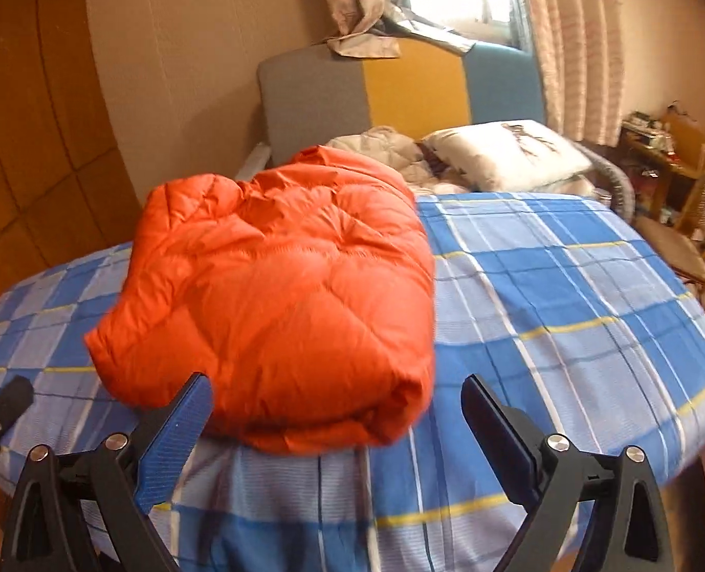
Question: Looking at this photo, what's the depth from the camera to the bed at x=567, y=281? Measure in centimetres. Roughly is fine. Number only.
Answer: 36

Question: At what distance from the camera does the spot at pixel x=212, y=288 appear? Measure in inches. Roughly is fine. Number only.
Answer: 7

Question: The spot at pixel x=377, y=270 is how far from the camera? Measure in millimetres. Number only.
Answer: 198

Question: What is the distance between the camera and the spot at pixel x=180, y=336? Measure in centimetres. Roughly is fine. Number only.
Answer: 17

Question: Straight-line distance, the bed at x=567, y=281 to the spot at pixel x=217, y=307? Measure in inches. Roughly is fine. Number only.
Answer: 17

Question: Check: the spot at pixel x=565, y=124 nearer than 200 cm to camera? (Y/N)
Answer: Y

